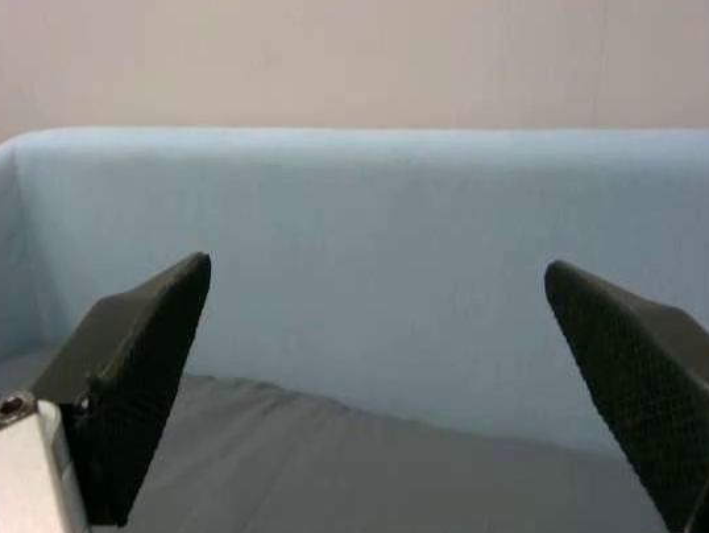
Q1. Let me know the depth of the point at (x=534, y=161).
A. 195.0 centimetres
B. 64.9 centimetres
C. 112.5 centimetres
D. 37.4 centimetres
A1. B. 64.9 centimetres

Q2. Let me know the depth of the point at (x=199, y=451).
A. 59.3 centimetres
B. 39.5 centimetres
A2. A. 59.3 centimetres

Q3. Let me know the depth of the point at (x=568, y=366).
A. 14.9 centimetres
B. 67.9 centimetres
C. 31.8 centimetres
A3. B. 67.9 centimetres

